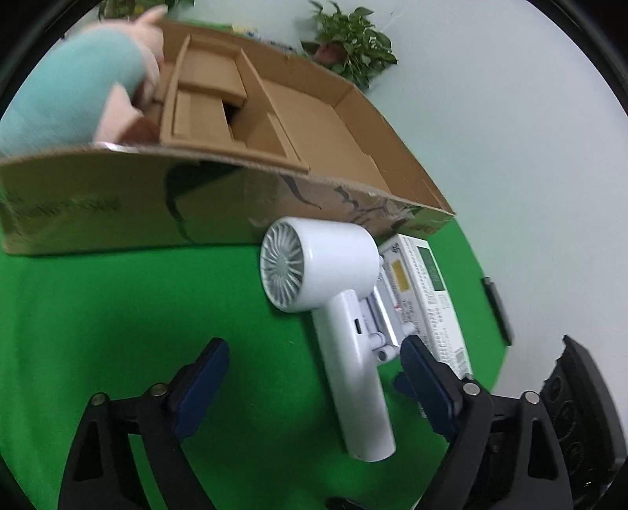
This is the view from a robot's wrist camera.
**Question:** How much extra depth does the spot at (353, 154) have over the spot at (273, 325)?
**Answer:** By about 184 millimetres.

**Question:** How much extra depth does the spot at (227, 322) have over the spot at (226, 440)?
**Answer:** By about 33 millimetres.

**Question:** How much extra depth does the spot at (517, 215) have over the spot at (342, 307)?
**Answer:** By about 327 millimetres.

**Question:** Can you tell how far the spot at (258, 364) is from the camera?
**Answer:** 130 millimetres, roughly.

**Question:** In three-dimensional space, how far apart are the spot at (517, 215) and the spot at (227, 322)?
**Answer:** It comes to 701 millimetres.

